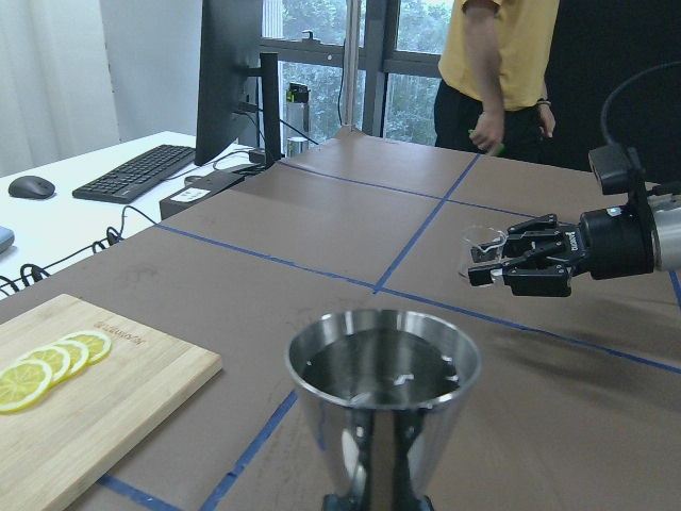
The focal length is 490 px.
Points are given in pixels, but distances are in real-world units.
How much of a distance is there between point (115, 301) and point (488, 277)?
0.451 metres

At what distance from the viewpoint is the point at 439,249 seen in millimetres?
807

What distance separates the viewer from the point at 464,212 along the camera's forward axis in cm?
95.6

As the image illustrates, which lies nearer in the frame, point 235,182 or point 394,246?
point 394,246

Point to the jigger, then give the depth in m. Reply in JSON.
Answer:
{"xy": [383, 389], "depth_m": 0.202}

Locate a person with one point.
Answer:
(501, 64)

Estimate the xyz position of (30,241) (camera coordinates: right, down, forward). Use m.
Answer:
(-0.605, -0.033, 0.961)

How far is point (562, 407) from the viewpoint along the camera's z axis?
1.637ft

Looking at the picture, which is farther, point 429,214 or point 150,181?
point 150,181

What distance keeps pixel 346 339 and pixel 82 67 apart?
2457mm

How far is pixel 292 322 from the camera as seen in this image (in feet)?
1.978

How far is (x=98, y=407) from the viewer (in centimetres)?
44.1

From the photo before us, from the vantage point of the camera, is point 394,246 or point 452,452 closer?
point 452,452

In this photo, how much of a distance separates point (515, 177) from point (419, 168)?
227mm

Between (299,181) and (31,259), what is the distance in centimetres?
52.7

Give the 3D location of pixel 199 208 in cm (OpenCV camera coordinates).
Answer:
(-25.7, -9.1, 89.8)

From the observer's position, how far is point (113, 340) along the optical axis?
52.5 centimetres

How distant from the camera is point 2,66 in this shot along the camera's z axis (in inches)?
83.15

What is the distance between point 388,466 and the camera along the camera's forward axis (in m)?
0.168
